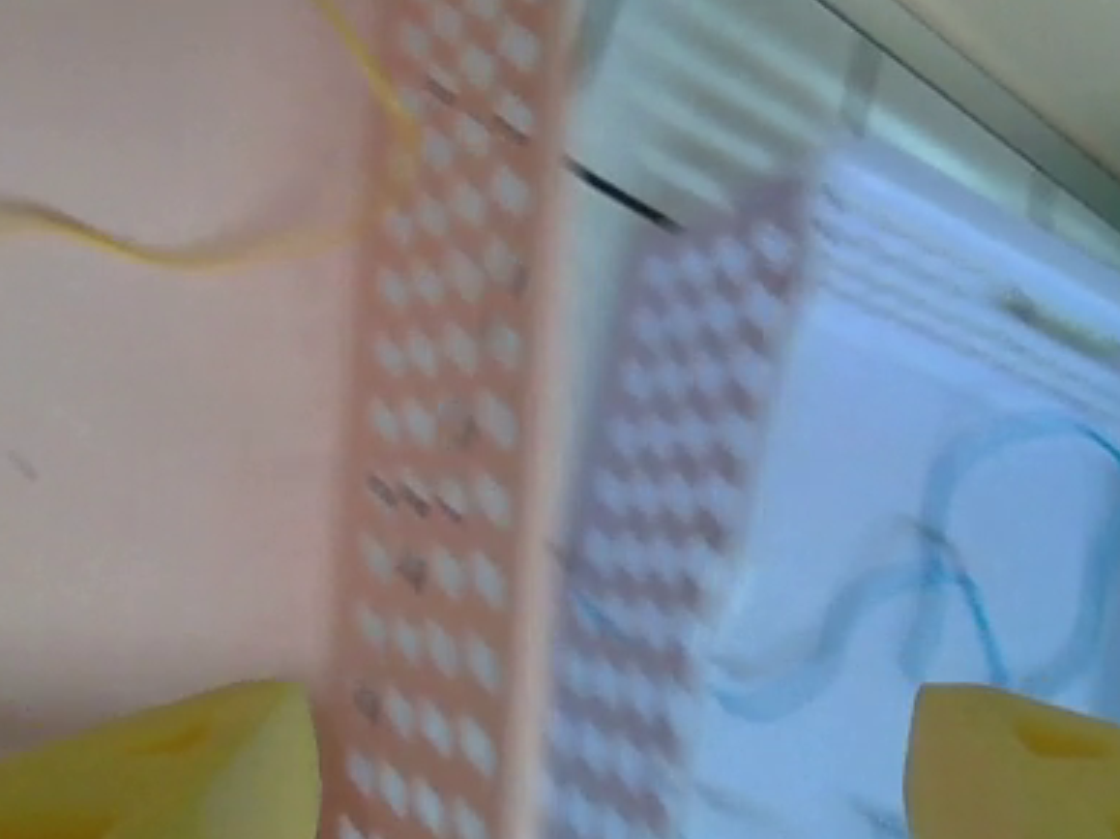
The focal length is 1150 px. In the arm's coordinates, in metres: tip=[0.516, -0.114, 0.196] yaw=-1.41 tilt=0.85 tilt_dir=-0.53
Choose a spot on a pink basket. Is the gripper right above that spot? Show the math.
Pink basket: pixel (442, 344)
Going straight down, the gripper lands at: (105, 588)
Error right in the picture: about 0.055 m
Error up in the picture: about 0.051 m
Picture right, in the arm's axes = (cos(yaw), sin(yaw)) = (cos(-1.41), sin(-1.41)) = (0.160, -0.987)
Picture up, in the arm's axes = (-sin(yaw), cos(yaw)) = (0.987, 0.160)
Move = error right * picture right + error up * picture up = 0.055 * (0.160, -0.987) + 0.051 * (0.987, 0.160) = (0.059, -0.046) m
Goal = tip + move = (0.516, -0.114) + (0.059, -0.046) = (0.575, -0.160) m
Distance to move = sqrt(0.059^2 + (-0.046)^2) = 0.075 m
Lined up (within 0.02 m)? 0.075 >= 0.02, so no
